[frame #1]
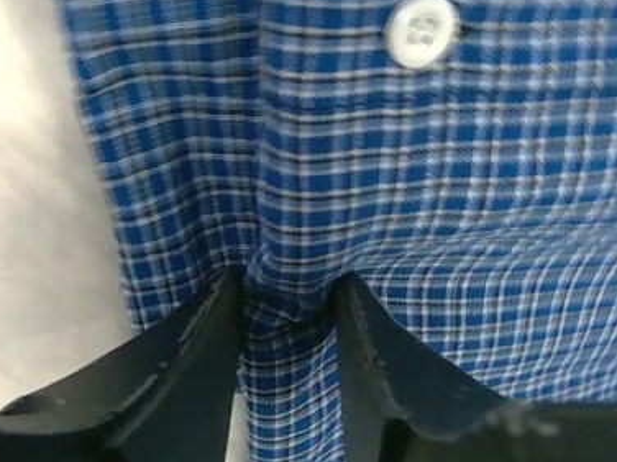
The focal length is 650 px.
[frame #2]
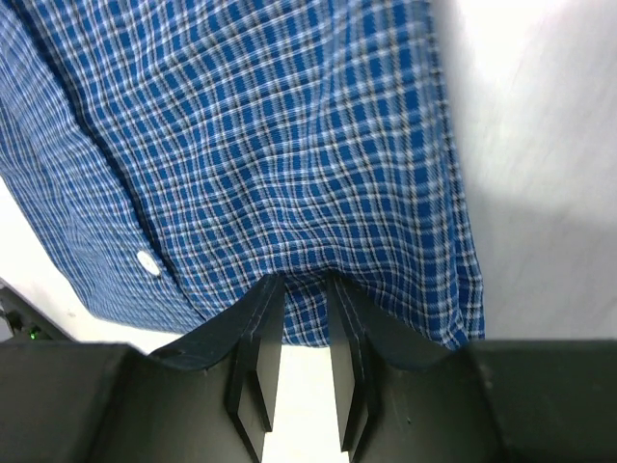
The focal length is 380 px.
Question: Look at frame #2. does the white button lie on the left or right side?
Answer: left

